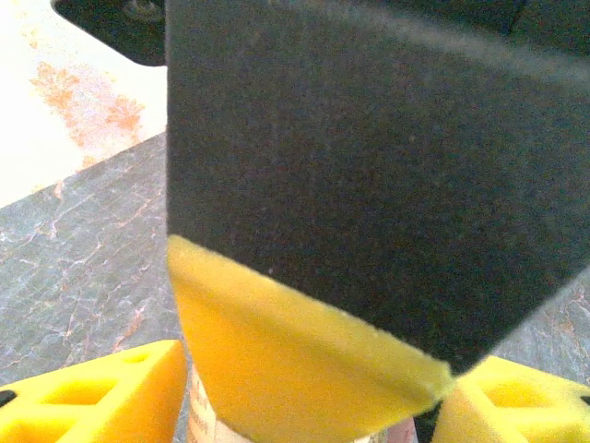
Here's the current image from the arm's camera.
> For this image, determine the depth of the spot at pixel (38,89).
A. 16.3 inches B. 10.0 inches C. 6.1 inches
A. 16.3 inches
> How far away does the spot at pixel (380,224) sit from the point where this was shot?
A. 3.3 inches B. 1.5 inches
B. 1.5 inches
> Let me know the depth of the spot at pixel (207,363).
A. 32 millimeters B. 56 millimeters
B. 56 millimeters
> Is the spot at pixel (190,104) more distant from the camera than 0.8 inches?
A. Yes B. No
A. Yes
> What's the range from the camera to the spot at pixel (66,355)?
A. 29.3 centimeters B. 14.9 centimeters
A. 29.3 centimeters
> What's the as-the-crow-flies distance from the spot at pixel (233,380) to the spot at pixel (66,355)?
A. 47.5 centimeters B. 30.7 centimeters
B. 30.7 centimeters
